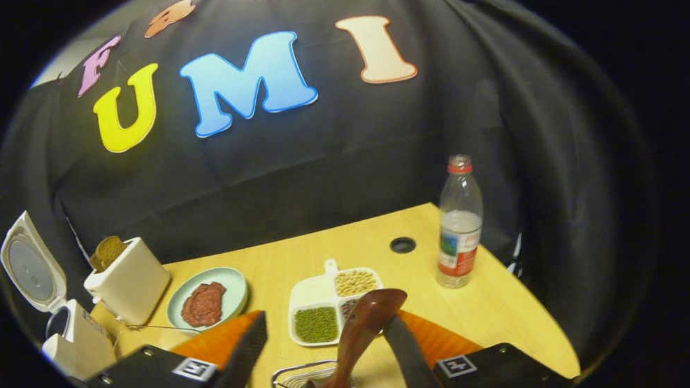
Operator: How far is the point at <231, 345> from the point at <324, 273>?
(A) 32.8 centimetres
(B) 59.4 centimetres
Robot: (A) 32.8 centimetres
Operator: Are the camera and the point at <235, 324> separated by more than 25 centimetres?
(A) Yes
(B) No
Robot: (B) No
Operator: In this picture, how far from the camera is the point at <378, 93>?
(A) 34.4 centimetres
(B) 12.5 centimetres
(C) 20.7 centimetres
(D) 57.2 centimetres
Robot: (D) 57.2 centimetres
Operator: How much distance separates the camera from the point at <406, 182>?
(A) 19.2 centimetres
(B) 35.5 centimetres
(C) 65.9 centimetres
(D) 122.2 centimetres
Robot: (C) 65.9 centimetres
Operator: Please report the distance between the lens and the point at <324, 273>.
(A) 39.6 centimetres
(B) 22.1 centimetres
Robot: (A) 39.6 centimetres
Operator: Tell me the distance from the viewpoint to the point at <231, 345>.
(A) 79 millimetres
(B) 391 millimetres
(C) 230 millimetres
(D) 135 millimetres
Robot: (A) 79 millimetres
